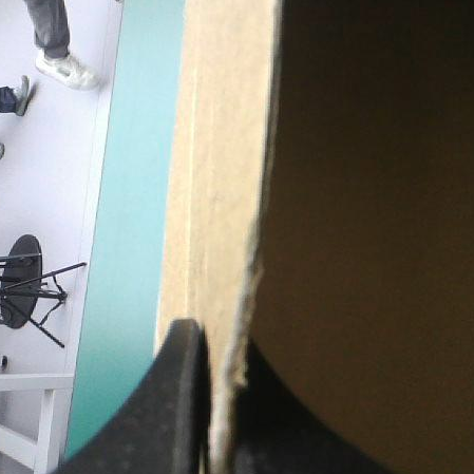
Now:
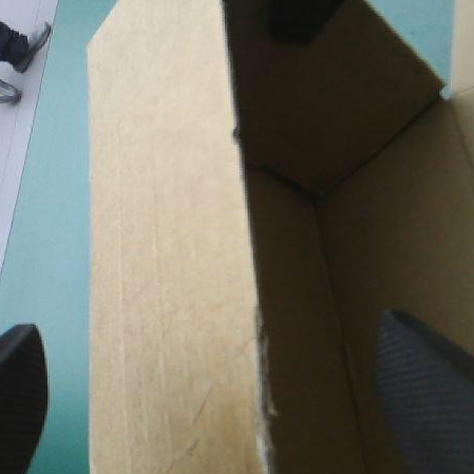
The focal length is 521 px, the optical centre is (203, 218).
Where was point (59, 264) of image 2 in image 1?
[148, 221]
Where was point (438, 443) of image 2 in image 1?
on the gripper
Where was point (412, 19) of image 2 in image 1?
out of view
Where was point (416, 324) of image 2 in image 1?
on the gripper
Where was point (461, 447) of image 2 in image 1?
on the gripper
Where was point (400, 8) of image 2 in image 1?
out of view
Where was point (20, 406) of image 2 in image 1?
on the gripper
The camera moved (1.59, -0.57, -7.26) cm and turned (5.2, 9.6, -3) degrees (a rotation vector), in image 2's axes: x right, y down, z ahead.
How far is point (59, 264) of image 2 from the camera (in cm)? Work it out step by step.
In image 1: (148, 221)
Lens distortion: small
Corrected for the turn = (148, 221) rotated by (-5.2, -9.6, 3) degrees = (55, 264)
Disparity in x = 55 - 59 = -4 px, too small to triangulate
Estimated depth ≈ 55.6 cm
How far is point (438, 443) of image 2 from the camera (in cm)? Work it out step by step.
In image 1: it moves with the camera, so can't triangulate
Estimated depth ≈ 9.2 cm
